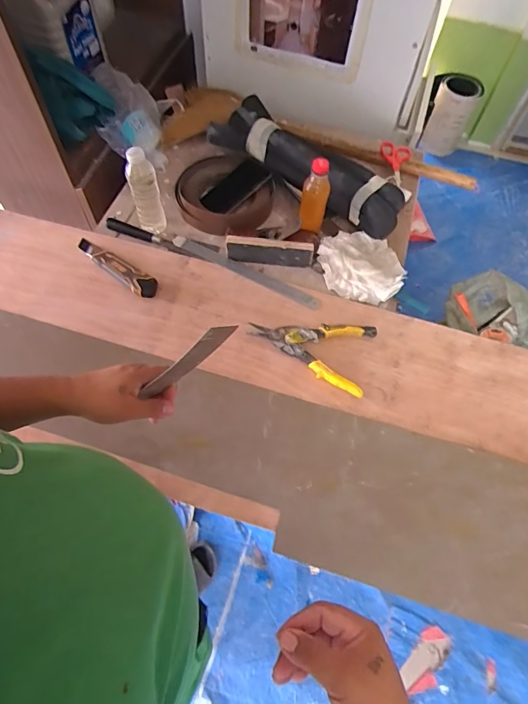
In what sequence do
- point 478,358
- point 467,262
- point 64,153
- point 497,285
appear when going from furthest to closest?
point 467,262, point 497,285, point 64,153, point 478,358

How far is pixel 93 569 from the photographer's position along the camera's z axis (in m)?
0.261

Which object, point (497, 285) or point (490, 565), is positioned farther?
point (497, 285)

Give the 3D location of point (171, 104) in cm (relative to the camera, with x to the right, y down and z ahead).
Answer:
(-22.4, -60.3, 102.7)

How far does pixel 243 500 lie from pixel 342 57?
1021 mm

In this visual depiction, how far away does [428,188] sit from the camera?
6.795 feet

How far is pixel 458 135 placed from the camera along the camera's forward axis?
2.156 meters

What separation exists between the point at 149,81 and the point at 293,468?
1343 mm

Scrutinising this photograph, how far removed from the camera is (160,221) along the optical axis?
0.900 metres

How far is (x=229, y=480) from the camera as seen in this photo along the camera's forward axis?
0.676m

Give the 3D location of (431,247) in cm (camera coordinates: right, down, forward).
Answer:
(76.5, -47.9, 192.7)

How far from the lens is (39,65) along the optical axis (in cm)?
84.5

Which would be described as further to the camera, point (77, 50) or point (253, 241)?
point (77, 50)

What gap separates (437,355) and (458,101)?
1.785 m

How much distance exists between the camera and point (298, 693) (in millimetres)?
1104

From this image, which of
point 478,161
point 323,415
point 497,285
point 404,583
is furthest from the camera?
point 478,161

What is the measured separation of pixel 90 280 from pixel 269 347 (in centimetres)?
39.0

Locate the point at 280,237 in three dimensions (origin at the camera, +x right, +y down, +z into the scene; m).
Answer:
(0.035, -0.239, 0.883)

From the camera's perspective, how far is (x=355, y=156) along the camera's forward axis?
1.020 meters

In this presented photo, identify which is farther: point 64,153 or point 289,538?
point 64,153

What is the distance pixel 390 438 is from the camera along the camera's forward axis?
2.346 ft

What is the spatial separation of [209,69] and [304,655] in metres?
1.262

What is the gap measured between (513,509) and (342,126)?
999 mm
